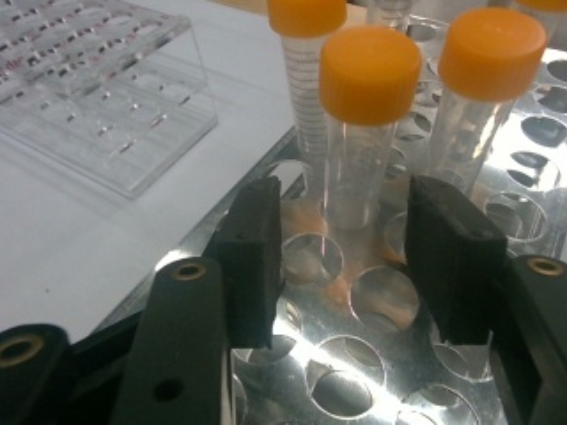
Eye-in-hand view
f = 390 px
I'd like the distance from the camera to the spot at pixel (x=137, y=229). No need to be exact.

about 22 cm

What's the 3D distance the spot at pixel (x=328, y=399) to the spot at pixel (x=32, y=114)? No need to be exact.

about 27 cm

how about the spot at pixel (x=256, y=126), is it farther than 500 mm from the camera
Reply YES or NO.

NO

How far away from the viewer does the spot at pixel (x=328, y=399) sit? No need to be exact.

about 9 cm

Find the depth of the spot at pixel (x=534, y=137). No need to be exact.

about 14 cm

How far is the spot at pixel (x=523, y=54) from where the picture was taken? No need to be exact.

about 7 cm

